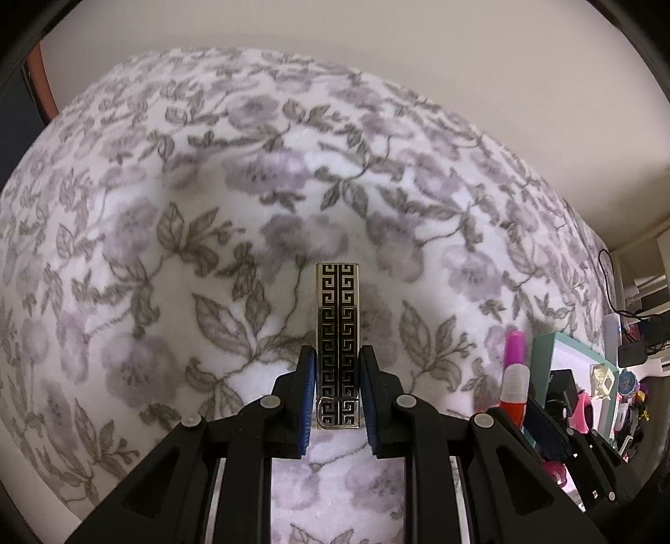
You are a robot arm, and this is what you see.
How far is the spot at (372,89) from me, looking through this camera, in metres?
0.284 metres from the camera.
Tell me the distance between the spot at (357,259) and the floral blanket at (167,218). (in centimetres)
Around 16.2 centimetres, point to point.
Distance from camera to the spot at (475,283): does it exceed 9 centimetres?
Yep
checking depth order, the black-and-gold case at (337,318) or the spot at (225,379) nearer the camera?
Going with the black-and-gold case at (337,318).
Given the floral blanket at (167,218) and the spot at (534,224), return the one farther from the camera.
The spot at (534,224) is further.
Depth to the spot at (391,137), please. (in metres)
It's roughly 0.252 metres from the lens.
